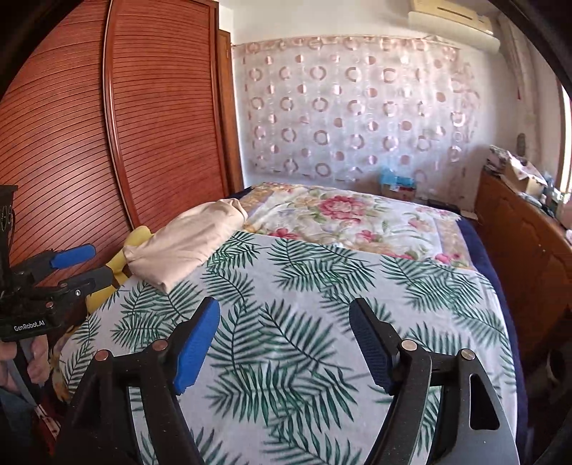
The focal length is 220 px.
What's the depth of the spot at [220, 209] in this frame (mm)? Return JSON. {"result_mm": 514}
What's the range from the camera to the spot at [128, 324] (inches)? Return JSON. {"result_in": 11.5}
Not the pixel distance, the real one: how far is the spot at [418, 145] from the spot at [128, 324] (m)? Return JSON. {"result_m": 2.103}
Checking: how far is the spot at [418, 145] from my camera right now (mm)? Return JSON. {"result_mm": 1507}
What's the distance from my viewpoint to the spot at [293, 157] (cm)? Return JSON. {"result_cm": 202.8}
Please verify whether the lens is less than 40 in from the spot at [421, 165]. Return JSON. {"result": false}
